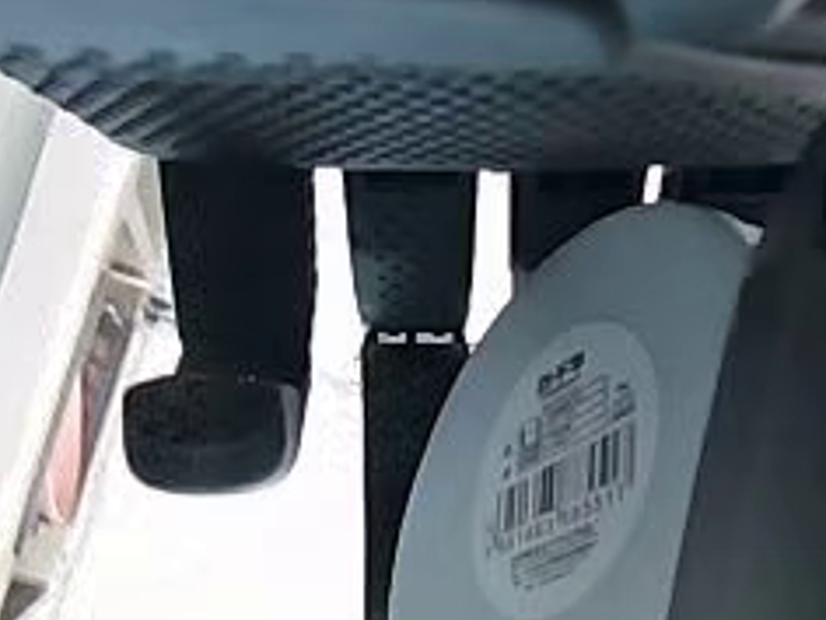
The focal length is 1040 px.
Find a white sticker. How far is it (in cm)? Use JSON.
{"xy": [575, 436], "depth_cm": 10.4}
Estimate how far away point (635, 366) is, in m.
0.099
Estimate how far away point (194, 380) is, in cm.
13.9
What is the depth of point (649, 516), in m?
0.092
